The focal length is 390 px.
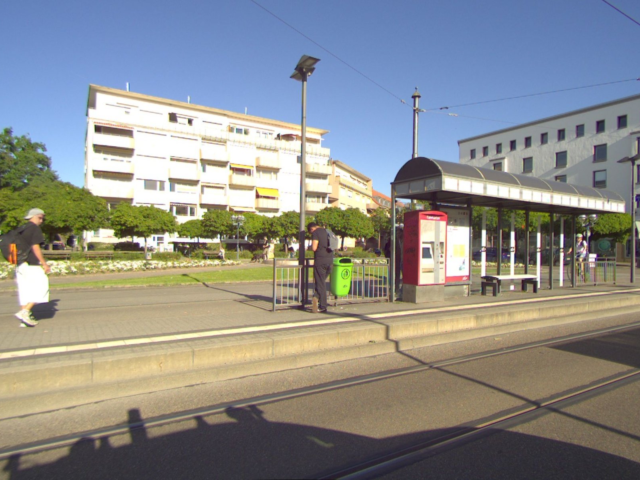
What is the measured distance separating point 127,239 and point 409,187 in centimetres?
4281

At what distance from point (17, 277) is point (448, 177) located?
745 cm

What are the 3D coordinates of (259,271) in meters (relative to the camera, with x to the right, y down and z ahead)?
(-2.78, 1.38, 17.98)

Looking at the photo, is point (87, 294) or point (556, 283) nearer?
point (87, 294)

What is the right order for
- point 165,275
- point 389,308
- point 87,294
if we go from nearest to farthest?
point 389,308 < point 87,294 < point 165,275

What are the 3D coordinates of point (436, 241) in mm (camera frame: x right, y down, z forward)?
(2578, 32, 8938)

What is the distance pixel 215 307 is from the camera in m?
7.34

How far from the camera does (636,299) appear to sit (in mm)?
10829

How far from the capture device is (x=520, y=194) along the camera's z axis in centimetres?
920

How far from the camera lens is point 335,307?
727 cm

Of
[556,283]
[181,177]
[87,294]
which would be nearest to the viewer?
[87,294]

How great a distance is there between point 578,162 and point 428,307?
173 ft

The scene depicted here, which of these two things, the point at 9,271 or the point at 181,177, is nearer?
the point at 9,271

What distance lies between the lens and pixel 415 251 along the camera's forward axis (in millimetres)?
8529

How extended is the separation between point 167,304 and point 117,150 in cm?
4400

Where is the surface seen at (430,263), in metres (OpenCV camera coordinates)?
(2.40, 0.49, 8.71)

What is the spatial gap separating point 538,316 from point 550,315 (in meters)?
0.47

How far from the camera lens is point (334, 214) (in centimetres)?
4214

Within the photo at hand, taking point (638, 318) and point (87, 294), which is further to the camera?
point (87, 294)

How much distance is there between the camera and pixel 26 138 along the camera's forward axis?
209 ft

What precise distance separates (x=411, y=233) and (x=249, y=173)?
159 ft

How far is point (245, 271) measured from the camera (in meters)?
18.0

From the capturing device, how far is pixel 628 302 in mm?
10224
